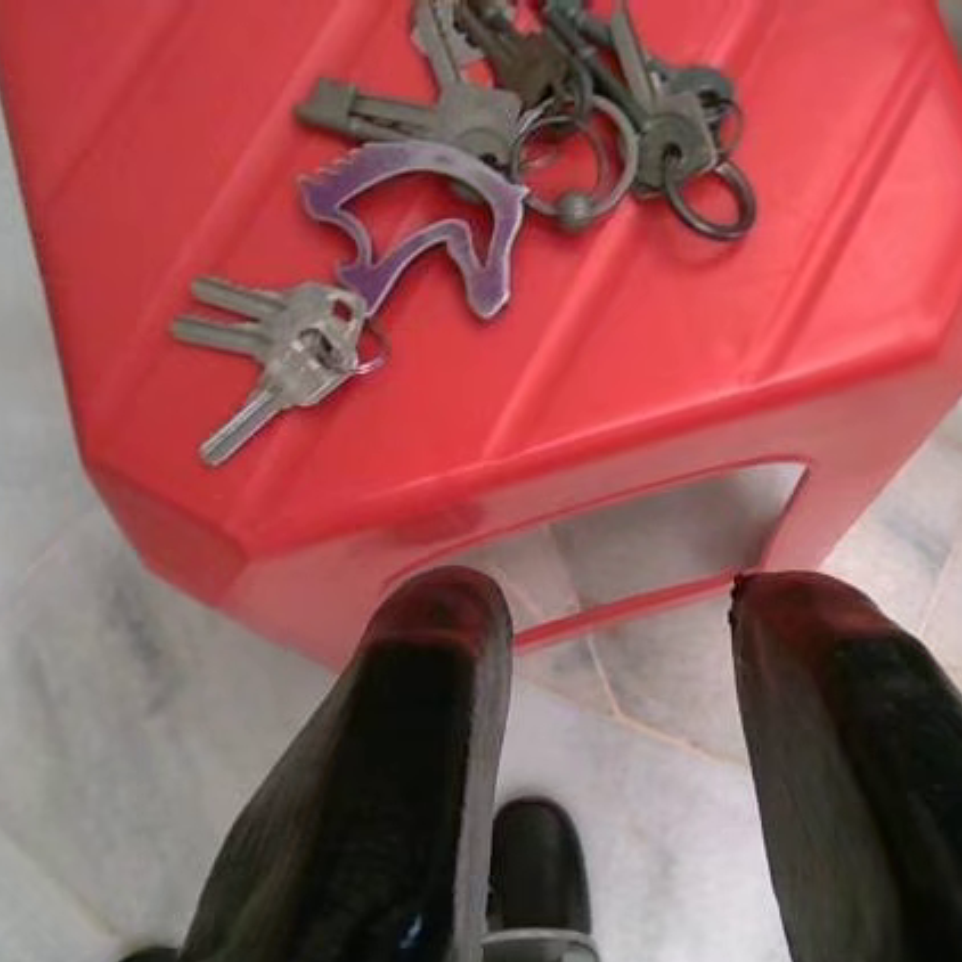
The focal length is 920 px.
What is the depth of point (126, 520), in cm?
23.8
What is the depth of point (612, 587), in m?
0.67
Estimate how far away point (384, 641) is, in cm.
7.3
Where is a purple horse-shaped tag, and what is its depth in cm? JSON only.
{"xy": [420, 217], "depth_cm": 24.2}
